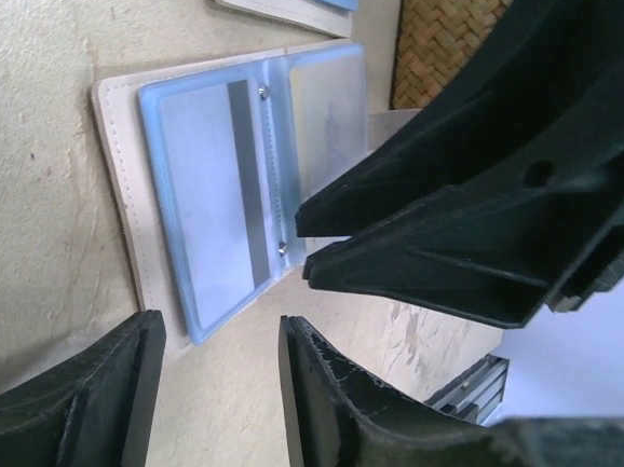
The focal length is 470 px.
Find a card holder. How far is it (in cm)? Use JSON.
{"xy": [255, 125], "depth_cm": 18.6}
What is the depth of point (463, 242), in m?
0.160
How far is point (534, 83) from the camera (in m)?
0.155
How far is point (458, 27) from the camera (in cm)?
25.8
